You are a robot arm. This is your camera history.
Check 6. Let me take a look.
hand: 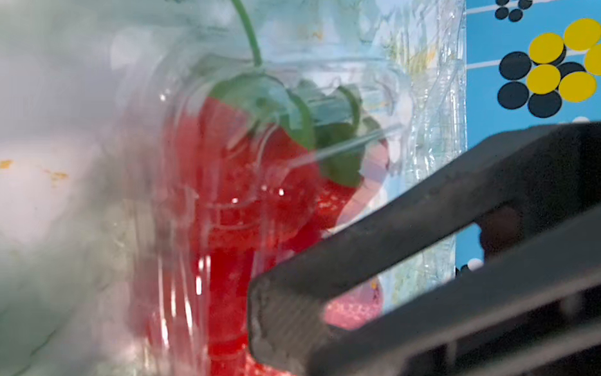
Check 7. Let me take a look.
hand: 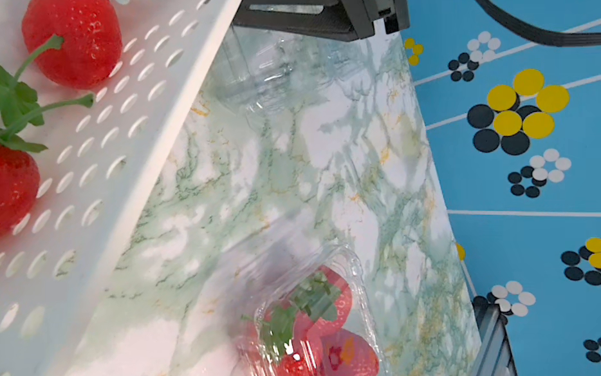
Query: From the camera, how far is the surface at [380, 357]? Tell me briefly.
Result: The camera is 384 millimetres from the surface at [380, 357].
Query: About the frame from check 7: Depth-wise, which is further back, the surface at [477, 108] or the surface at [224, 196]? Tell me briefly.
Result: It's the surface at [477, 108].
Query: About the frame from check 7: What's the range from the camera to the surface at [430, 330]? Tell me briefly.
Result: Maybe 479 millimetres.
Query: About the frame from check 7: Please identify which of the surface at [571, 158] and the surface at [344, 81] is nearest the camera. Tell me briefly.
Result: The surface at [344, 81].
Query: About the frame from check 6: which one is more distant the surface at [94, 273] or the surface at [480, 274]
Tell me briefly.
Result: That's the surface at [94, 273].
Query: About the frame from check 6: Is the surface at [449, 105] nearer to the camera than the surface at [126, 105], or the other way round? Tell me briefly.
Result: The surface at [126, 105] is nearer.
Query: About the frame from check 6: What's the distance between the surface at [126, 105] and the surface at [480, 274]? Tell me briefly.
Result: It comes to 81 millimetres.
